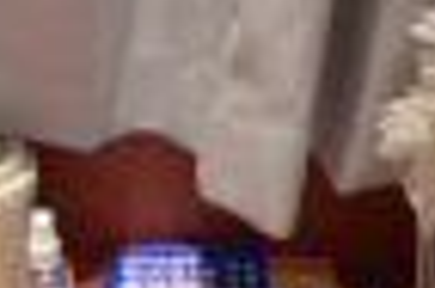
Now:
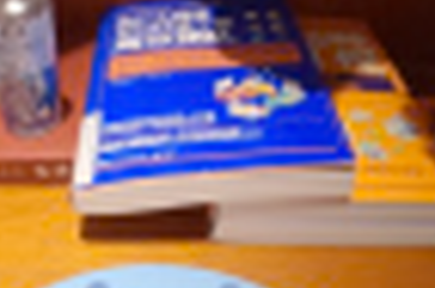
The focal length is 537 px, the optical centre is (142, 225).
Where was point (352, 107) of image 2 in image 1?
out of view
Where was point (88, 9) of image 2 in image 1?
[101, 241]
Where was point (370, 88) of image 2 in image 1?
out of view
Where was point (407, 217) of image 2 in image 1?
out of view
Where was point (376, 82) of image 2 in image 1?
out of view
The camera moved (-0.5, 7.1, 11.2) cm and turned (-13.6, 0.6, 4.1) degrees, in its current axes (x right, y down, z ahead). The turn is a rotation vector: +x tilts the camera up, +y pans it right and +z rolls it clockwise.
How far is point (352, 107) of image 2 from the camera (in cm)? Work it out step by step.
Same point in image 1: out of view, so can't triangulate
Depth ≈ 32.5 cm
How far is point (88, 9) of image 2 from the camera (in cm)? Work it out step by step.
Same point in image 1: (101, 241)
Lens distortion: too large to triangulate
Depth ≈ 41.1 cm
